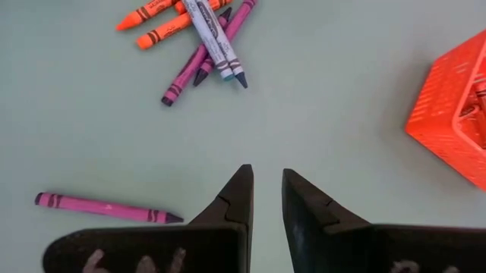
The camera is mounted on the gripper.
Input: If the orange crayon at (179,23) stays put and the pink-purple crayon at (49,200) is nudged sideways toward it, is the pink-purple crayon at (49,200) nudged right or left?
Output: Right.
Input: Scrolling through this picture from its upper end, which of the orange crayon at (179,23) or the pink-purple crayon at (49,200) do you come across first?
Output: The orange crayon.
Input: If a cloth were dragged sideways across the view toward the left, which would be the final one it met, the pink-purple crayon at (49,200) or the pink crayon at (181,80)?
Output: The pink-purple crayon.
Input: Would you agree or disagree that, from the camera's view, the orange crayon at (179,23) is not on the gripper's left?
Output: Disagree.
